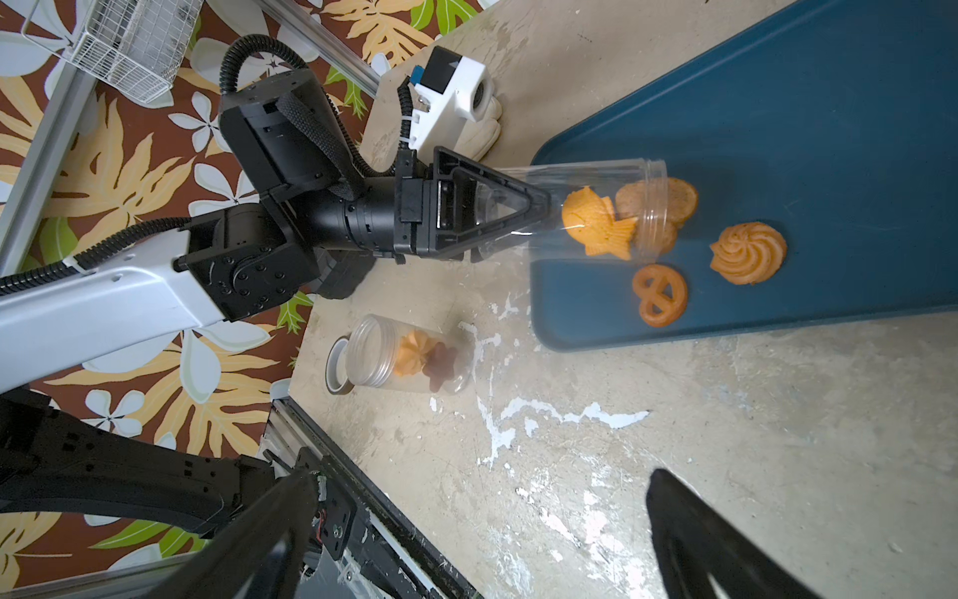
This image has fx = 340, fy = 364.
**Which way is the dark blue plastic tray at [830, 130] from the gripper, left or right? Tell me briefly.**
Should be right.

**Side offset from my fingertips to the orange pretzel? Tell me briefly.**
From here, 141 mm right.

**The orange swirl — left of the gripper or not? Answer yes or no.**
no

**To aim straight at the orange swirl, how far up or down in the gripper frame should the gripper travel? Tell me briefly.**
12 mm up in the tool frame.

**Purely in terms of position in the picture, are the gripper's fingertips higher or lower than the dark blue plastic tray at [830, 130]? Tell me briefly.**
In the picture, the gripper's fingertips appear lower than the dark blue plastic tray at [830, 130].

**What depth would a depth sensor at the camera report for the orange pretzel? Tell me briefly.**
Close to 264 mm.

